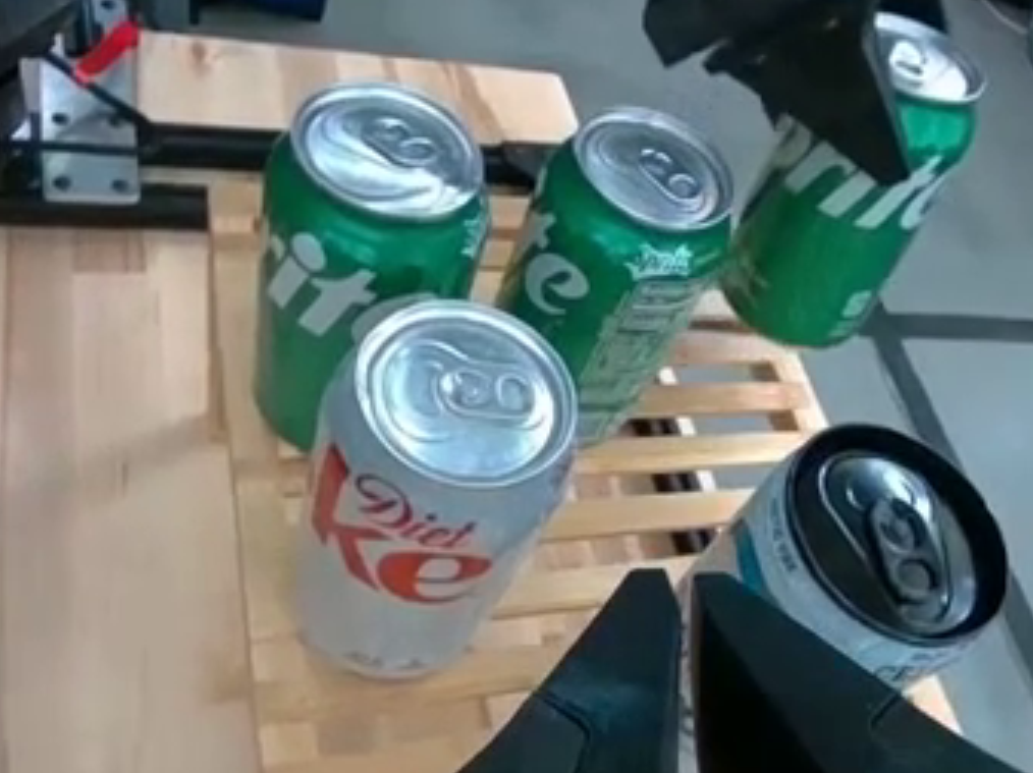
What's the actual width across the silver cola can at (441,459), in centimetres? 5.9 centimetres
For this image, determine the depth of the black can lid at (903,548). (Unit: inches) 8.3 inches
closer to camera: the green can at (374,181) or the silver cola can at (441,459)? the silver cola can
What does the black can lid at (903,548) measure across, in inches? 2.1 inches
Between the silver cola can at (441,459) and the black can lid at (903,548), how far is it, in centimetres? 10.3 centimetres
